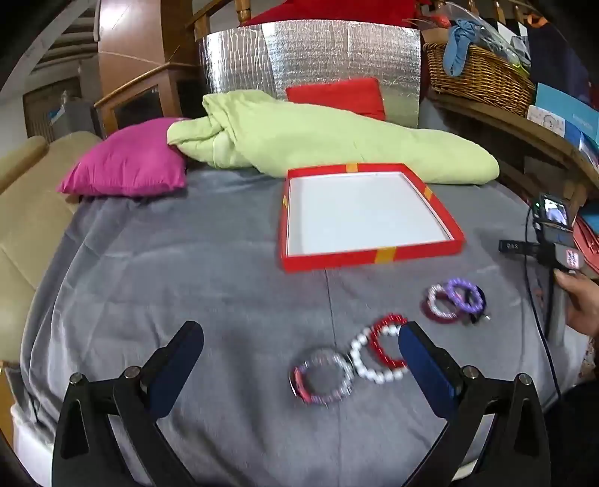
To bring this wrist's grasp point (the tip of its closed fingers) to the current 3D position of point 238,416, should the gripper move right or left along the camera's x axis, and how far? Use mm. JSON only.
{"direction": "left", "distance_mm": 59}

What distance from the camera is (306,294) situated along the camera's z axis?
0.924 ft

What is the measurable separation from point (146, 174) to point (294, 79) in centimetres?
74.6

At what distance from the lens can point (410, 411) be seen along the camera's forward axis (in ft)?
0.478

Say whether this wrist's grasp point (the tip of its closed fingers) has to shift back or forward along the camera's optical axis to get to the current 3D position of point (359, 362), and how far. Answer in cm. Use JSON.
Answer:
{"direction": "forward", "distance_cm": 6.5}

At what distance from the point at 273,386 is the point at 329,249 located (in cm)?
20.3

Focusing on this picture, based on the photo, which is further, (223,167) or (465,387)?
(223,167)

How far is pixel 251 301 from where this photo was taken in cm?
29.3

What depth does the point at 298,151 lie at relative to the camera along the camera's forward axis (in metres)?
0.445

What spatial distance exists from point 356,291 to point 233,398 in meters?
0.183

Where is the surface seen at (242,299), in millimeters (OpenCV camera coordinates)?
(-76, 57, 298)

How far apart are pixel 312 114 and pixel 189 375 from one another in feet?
1.808

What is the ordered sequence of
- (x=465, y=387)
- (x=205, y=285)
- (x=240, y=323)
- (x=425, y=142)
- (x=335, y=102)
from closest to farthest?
(x=465, y=387), (x=240, y=323), (x=205, y=285), (x=425, y=142), (x=335, y=102)

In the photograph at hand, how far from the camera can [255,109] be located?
45.8 cm

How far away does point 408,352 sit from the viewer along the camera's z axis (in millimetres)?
92

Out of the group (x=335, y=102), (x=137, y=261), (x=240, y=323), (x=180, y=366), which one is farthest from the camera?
(x=335, y=102)

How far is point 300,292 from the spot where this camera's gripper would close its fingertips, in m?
0.156

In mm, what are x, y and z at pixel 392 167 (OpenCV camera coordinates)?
(202, -193, 441)

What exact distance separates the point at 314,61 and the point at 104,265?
42.60 inches

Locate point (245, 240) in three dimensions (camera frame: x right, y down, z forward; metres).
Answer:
(-0.100, -0.031, 0.422)

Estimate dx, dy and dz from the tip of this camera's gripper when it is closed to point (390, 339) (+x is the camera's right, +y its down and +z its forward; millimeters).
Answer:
(90, 47, 72)

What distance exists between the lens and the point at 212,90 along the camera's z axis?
81.0cm

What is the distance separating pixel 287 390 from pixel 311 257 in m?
0.165

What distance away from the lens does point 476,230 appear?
0.278m

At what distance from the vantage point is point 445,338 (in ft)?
0.597

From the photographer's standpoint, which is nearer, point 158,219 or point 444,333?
point 444,333

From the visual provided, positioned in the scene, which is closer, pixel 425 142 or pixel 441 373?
pixel 441 373
